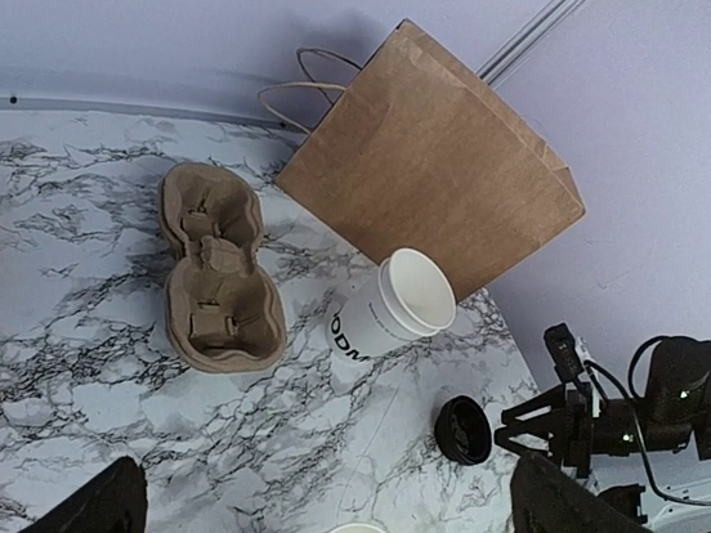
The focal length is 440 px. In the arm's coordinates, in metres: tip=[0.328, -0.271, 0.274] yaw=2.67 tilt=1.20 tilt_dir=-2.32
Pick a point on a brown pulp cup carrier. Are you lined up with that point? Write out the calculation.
Brown pulp cup carrier: at (220, 269)
Spot straight below the gripper: (125, 515)
Error right in the image ≈ 0.034 m
Error up in the image ≈ 0.211 m
Image right, in the arm's axes = (cos(yaw), sin(yaw)) = (cos(2.67), sin(2.67)) = (-0.891, 0.454)
Image up, in the arm's axes = (-sin(yaw), cos(yaw)) = (-0.454, -0.891)
Move = error right × image right + error up × image up = 0.034 × (-0.891, 0.454) + 0.211 × (-0.454, -0.891) = (-0.126, -0.173) m
New position = tip + move = (0.328, -0.271) + (-0.126, -0.173) = (0.202, -0.444) m
Length of the move = √((-0.126)² + (-0.173)²) = 0.214 m
Lined up (within 0.02 m)? 0.214 ≥ 0.02, so no
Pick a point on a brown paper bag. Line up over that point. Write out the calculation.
Brown paper bag: at (430, 173)
Spot straight below the gripper: (125, 515)
Error right in the image ≈ 0.226 m
Error up in the image ≈ 0.370 m
Image right, in the arm's axes = (cos(yaw), sin(yaw)) = (cos(2.67), sin(2.67)) = (-0.891, 0.454)
Image up, in the arm's axes = (-sin(yaw), cos(yaw)) = (-0.454, -0.891)
Move = error right × image right + error up × image up = 0.226 × (-0.891, 0.454) + 0.370 × (-0.454, -0.891) = (-0.369, -0.227) m
New position = tip + move = (0.328, -0.271) + (-0.369, -0.227) = (-0.041, -0.498) m
Length of the move = √((-0.369)² + (-0.227)²) = 0.433 m
Lined up before the move (within 0.02 m)? 0.433 ≥ 0.02, so no
